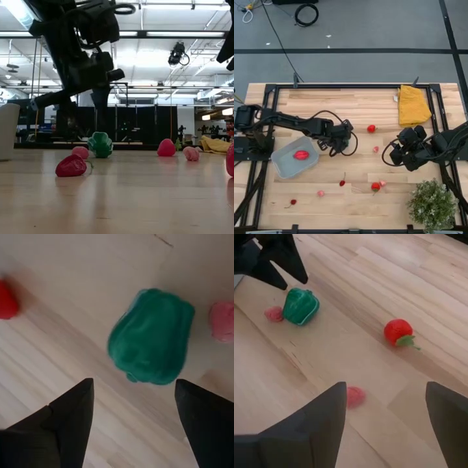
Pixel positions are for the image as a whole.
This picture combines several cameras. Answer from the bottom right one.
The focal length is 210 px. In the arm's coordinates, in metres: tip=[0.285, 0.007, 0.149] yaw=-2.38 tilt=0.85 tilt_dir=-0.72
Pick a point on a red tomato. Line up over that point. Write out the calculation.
Red tomato: at (398, 331)
Where the gripper would land: (391, 432)
Offset right in the picture ≈ 0.015 m
Offset up in the picture ≈ 0.126 m
Picture right, in the arm's axes = (cos(yaw), sin(yaw)) = (cos(-2.38), sin(-2.38)) = (-0.724, -0.690)
Picture up, in the arm's axes = (-sin(yaw), cos(yaw)) = (0.690, -0.724)
Move = offset right * picture right + offset up * picture up = 0.015 * (-0.724, -0.690) + 0.126 * (0.690, -0.724) = (0.076, -0.102) m
Target = tip + move = (0.285, 0.007) + (0.076, -0.102) = (0.361, -0.095) m
Length of the move = sqrt(0.076^2 + (-0.102)^2) = 0.127 m
Already lined up (within 0.02 m)? 0.127 >= 0.02, so no
